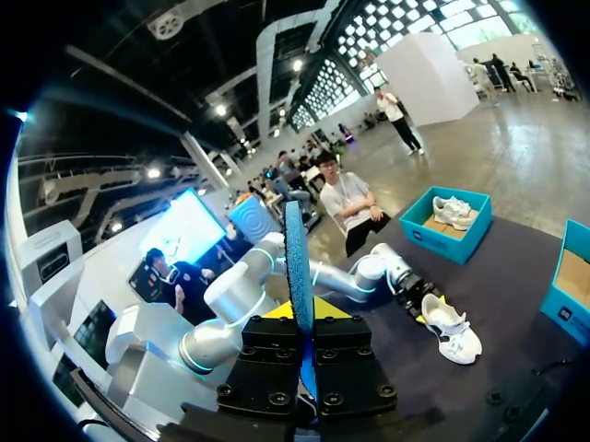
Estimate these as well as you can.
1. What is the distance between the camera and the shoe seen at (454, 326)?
0.36 metres
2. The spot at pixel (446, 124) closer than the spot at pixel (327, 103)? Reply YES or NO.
YES
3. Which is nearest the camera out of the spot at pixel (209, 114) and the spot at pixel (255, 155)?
the spot at pixel (209, 114)
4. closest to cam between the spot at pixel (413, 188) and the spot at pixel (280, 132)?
the spot at pixel (413, 188)
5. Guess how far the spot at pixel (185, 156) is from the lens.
5.45 metres
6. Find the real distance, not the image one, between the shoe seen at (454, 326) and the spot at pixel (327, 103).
7.97 metres
